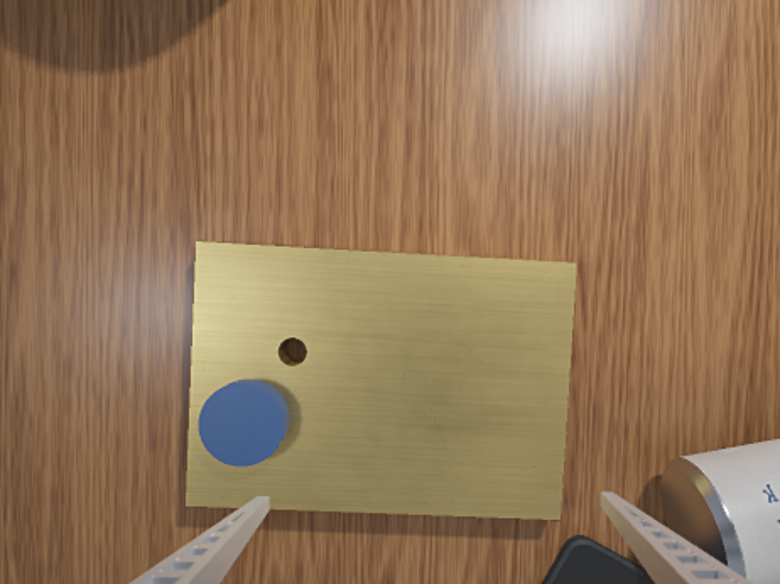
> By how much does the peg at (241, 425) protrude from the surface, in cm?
1.1
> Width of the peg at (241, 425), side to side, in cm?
4.0
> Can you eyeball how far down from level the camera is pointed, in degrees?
87
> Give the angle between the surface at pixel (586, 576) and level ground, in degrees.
0
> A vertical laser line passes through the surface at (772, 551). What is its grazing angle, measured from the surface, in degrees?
84
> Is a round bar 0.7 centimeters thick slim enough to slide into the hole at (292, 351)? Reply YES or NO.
YES
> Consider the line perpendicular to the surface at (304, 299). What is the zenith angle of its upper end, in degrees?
0
